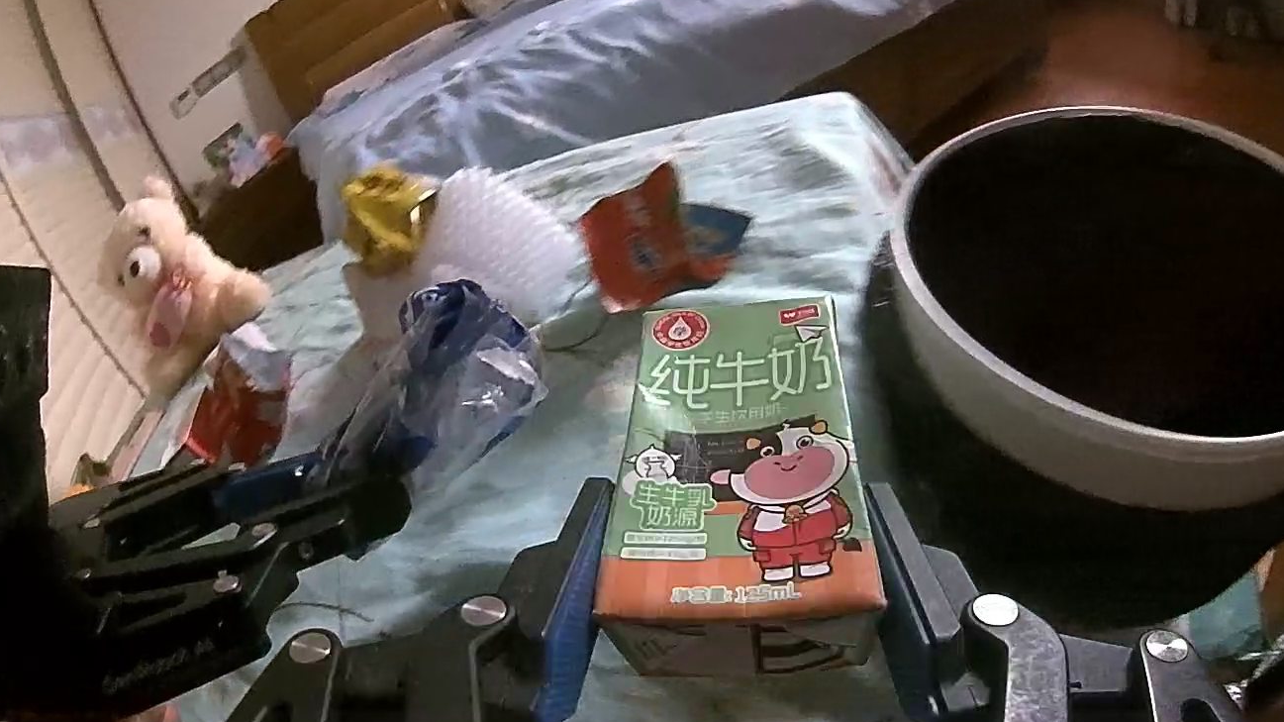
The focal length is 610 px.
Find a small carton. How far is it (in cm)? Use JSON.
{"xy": [739, 563], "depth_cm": 9.5}
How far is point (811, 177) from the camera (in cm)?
32.3
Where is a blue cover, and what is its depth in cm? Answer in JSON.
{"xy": [728, 26], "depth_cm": 77.8}
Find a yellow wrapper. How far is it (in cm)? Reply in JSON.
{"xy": [386, 204], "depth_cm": 26.7}
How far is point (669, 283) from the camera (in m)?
0.275
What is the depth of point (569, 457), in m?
0.228
